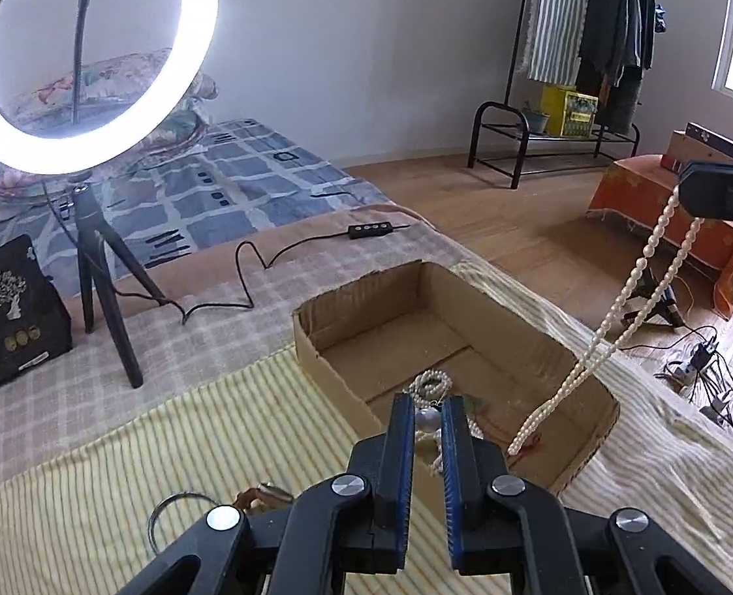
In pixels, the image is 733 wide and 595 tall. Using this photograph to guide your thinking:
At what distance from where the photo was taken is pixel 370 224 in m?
0.619

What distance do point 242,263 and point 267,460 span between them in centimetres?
30.6

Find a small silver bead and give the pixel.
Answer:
(426, 418)

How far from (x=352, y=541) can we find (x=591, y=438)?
31.1 cm

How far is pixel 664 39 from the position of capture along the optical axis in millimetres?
1936

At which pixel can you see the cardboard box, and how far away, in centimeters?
(579, 408), 31.1 centimeters

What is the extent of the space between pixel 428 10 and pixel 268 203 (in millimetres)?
1508

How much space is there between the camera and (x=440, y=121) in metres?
1.970

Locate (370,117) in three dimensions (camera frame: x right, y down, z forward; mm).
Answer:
(-2, -847, 1764)

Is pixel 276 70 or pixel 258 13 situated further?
pixel 276 70

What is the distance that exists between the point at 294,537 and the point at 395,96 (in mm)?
1983

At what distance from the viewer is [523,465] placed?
0.286 m

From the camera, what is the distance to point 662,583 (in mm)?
43

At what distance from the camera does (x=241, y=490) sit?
0.904 feet

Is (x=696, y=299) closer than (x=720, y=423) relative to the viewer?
No

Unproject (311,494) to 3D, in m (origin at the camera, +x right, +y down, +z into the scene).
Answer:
(-0.012, 0.040, 0.075)

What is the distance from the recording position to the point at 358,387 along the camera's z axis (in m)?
0.357

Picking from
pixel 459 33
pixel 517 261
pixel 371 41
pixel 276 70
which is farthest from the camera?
pixel 459 33

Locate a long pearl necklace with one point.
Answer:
(604,329)

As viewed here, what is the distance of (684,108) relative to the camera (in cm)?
204.9
